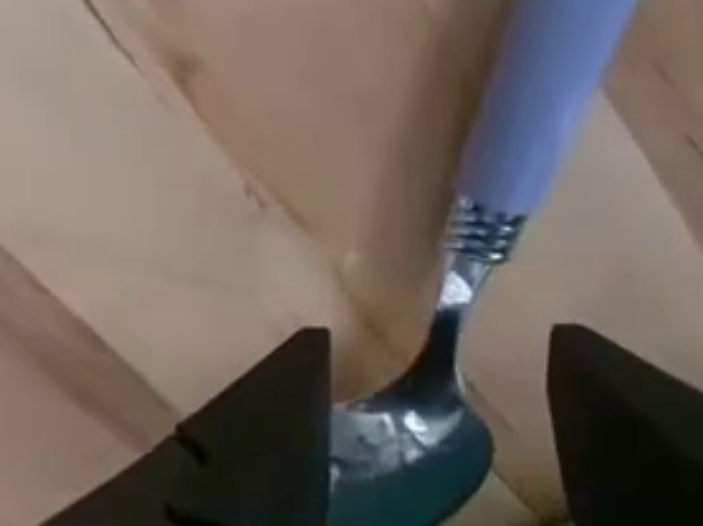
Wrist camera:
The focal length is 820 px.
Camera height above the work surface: 113 millimetres
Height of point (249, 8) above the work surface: 0 millimetres
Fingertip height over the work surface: 24 millimetres
